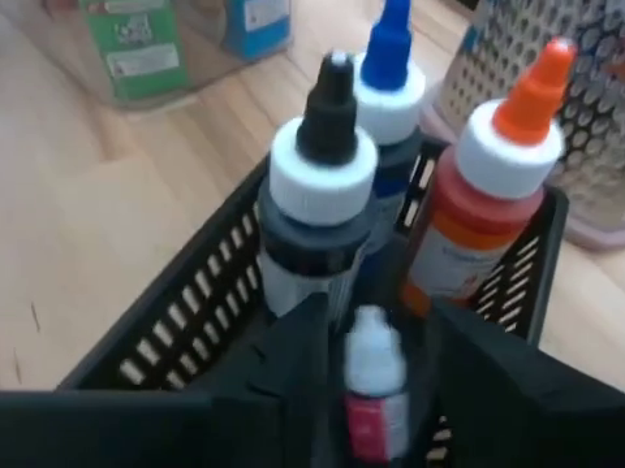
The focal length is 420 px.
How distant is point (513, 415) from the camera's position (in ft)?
0.20

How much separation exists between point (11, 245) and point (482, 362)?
0.697 ft

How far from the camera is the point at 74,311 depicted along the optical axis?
7.25 inches

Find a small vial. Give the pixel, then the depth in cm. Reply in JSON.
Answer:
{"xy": [374, 382], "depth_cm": 13.7}

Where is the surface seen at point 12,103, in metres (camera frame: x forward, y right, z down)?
(0.258, -0.173, -0.076)

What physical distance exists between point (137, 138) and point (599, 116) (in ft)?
0.77

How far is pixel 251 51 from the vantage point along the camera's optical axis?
282 mm

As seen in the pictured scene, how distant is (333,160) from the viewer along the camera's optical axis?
0.330 ft

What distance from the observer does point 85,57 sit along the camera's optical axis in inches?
9.97

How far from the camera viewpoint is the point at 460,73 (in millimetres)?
230

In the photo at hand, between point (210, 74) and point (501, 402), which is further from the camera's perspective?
point (210, 74)

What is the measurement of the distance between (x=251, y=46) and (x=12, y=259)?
7.21 inches

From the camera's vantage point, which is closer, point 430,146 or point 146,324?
point 146,324

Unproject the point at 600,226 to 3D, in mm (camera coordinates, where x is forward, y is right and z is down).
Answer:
(202, 146, -4)

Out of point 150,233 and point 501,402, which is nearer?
point 501,402

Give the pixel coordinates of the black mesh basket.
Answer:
[181, 319]

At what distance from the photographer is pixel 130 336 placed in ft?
0.41

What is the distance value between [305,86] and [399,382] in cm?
20.8

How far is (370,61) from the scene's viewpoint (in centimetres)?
11.8

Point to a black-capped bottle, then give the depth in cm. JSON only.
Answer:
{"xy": [317, 195], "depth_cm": 10.1}
